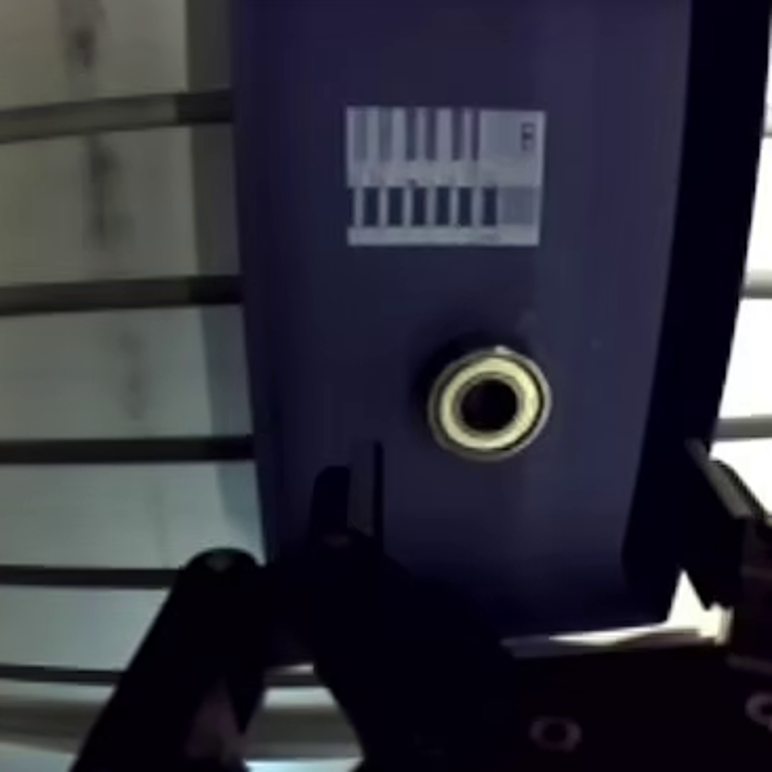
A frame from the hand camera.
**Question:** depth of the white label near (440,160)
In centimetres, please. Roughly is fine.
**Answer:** 20

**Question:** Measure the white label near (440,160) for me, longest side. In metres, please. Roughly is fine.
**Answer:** 0.05

